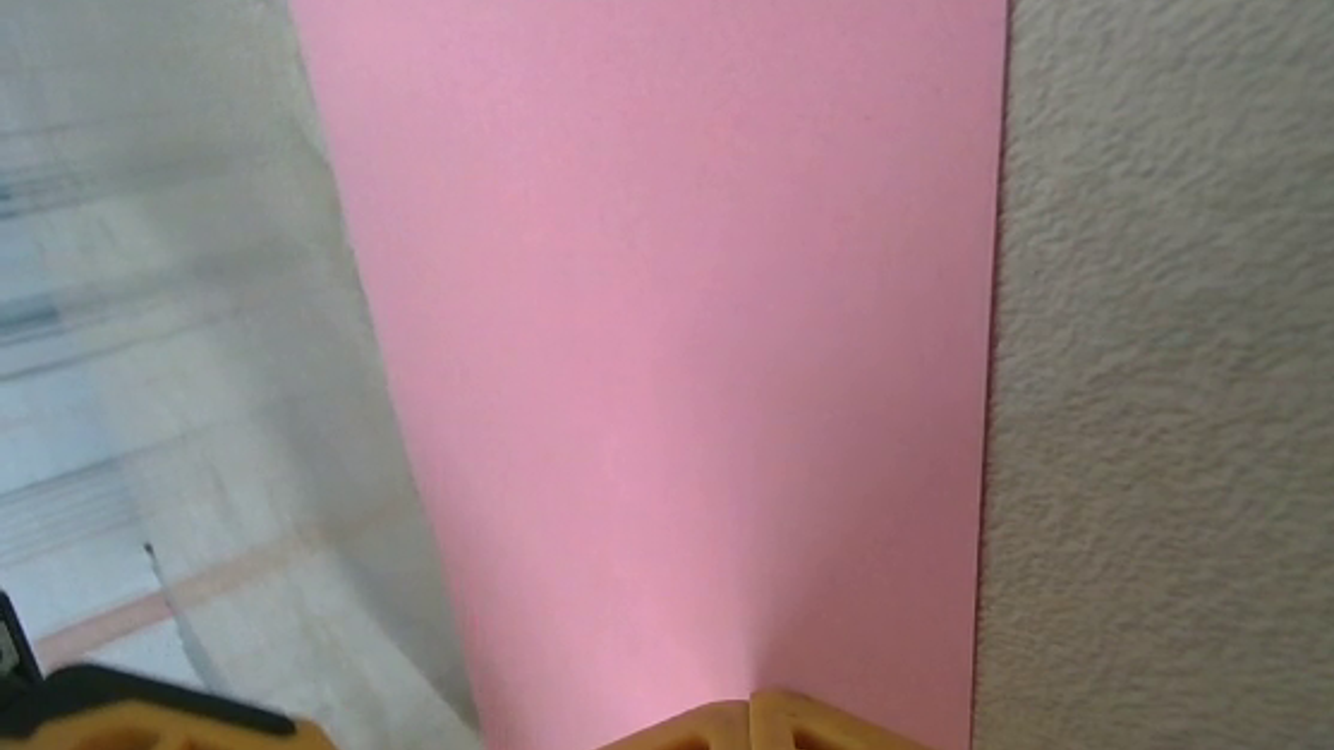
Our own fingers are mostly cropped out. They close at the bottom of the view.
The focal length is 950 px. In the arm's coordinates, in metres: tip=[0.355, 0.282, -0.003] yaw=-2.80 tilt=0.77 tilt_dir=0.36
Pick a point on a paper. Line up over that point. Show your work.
Paper: at (674, 262)
Spot straight below the gripper: (769, 738)
Error right in the picture: about -0.009 m
Error up in the picture: about 0.048 m
Picture right, in the arm's axes = (cos(yaw), sin(yaw)) = (cos(-2.80), sin(-2.80)) = (-0.942, -0.335)
Picture up, in the arm's axes = (-sin(yaw), cos(yaw)) = (0.335, -0.942)
Move = error right * picture right + error up * picture up = -0.009 * (-0.942, -0.335) + 0.048 * (0.335, -0.942) = (0.025, -0.042) m
Goal = tip + move = (0.355, 0.282) + (0.025, -0.042) = (0.380, 0.240) m
Distance to move = sqrt(0.025^2 + (-0.042)^2) = 0.049 m
Already lined up (within 0.02 m)? 0.049 >= 0.02, so no
